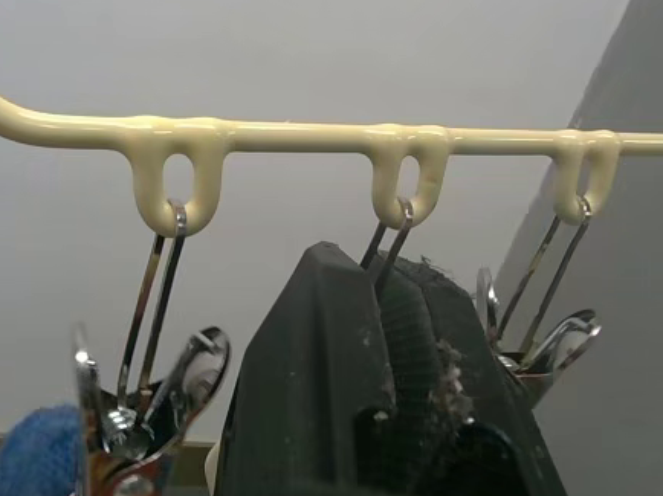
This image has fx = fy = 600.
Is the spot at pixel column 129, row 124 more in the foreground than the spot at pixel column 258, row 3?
Yes.
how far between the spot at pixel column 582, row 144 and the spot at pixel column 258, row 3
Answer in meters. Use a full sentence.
The straight-line distance between the spot at pixel column 582, row 144 and the spot at pixel column 258, row 3 is 0.561 meters.
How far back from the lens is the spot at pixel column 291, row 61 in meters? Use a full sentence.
In this image, the depth of the spot at pixel column 291, row 61 is roughly 0.672 meters.
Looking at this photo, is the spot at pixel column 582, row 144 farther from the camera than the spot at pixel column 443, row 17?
No.
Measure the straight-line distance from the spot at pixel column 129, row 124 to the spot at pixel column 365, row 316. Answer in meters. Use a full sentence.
The 3D distance between the spot at pixel column 129, row 124 and the spot at pixel column 365, row 316 comes to 0.066 meters.
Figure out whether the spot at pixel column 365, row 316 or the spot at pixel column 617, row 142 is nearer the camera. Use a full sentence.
Weighing the spot at pixel column 617, row 142 against the spot at pixel column 365, row 316 for camera distance, the nearer is the spot at pixel column 365, row 316.
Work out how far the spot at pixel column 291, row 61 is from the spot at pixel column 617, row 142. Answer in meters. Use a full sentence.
The straight-line distance between the spot at pixel column 291, row 61 and the spot at pixel column 617, row 142 is 0.562 meters.
